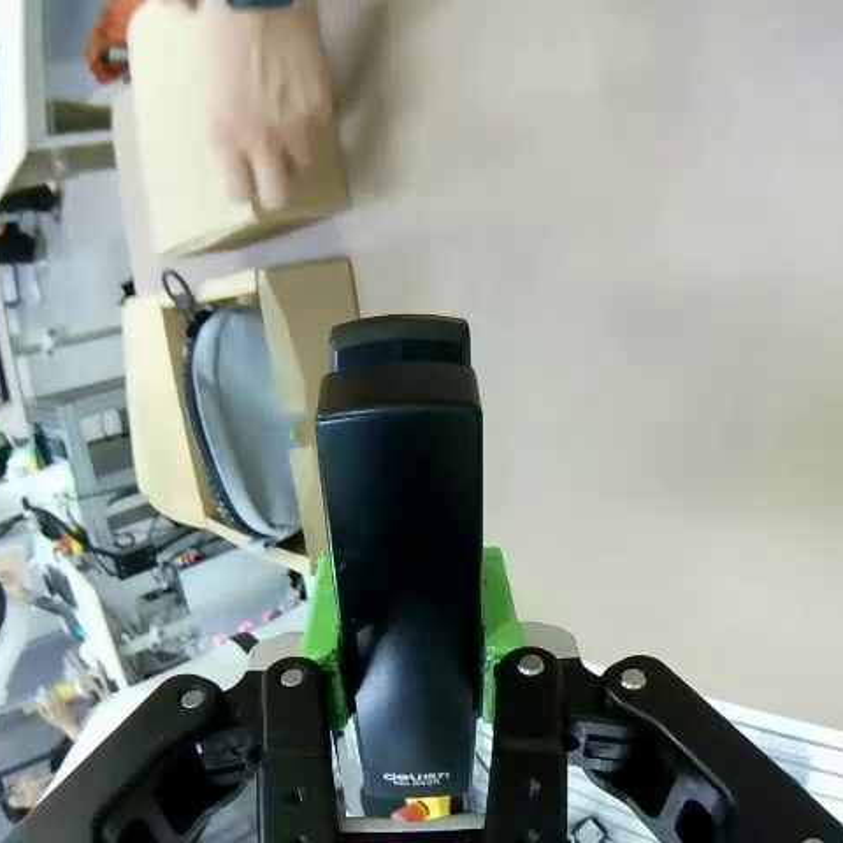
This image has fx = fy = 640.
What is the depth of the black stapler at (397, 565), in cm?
11.3
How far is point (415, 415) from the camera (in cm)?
10.1
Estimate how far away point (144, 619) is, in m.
2.317
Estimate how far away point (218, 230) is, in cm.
45.3
